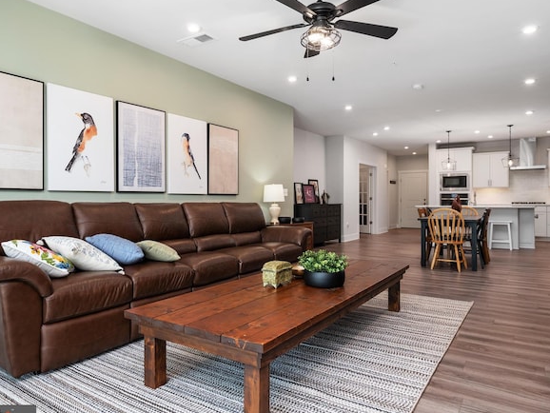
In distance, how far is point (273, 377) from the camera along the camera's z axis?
2131mm

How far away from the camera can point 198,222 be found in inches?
163

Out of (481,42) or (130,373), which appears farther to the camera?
(481,42)

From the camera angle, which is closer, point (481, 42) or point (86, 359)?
point (86, 359)

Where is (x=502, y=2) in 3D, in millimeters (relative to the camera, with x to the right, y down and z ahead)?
(1914, -1717, 3141)

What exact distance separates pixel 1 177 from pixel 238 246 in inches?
93.0

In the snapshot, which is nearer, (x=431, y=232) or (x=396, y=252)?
(x=431, y=232)

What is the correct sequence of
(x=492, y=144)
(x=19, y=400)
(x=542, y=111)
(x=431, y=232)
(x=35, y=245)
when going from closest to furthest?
1. (x=19, y=400)
2. (x=35, y=245)
3. (x=431, y=232)
4. (x=542, y=111)
5. (x=492, y=144)

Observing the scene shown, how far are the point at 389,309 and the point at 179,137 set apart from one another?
298 cm

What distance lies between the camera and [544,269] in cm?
550

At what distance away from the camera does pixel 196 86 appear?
4677 millimetres

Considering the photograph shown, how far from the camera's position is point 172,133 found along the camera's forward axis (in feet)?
14.2

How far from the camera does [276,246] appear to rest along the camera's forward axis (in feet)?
14.2

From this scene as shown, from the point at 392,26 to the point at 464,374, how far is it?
3058mm

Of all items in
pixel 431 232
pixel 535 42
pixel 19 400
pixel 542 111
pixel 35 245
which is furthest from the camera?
pixel 542 111

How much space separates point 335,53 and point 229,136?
70.3 inches

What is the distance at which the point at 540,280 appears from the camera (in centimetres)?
477

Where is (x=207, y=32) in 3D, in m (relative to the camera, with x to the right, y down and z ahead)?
(-0.67, -1.73, 3.66)

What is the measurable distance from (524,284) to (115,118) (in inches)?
198

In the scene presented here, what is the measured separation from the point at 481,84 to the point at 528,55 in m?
1.03

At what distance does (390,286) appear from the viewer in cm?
317

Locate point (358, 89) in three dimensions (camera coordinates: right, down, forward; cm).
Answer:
(126, -176, 562)

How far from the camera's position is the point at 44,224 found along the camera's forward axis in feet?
9.13
